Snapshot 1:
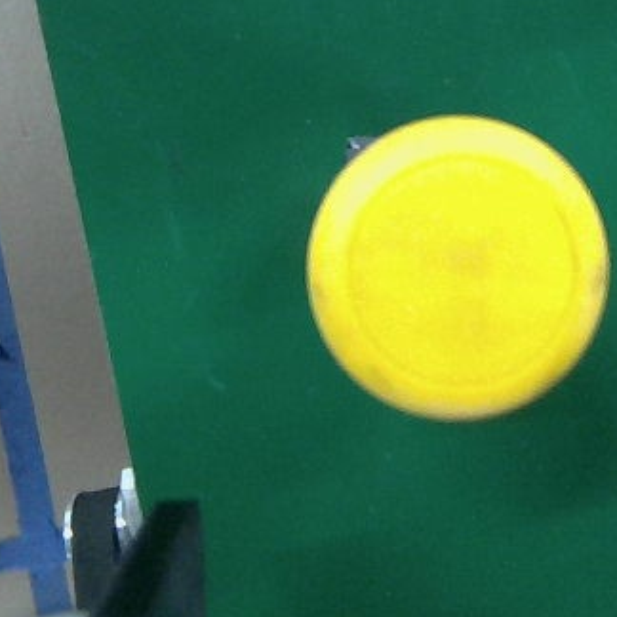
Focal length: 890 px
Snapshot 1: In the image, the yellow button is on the right.
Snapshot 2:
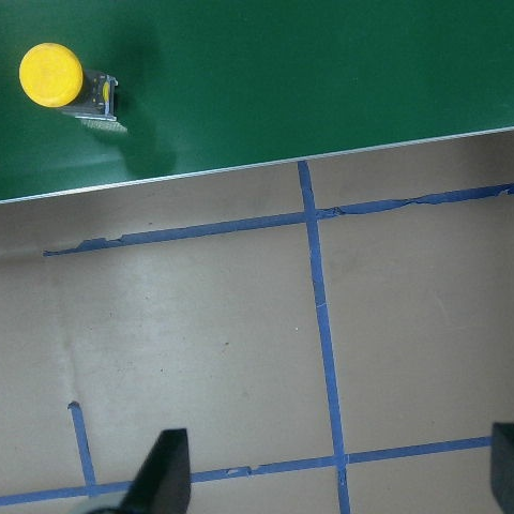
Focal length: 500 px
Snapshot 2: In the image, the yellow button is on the left.
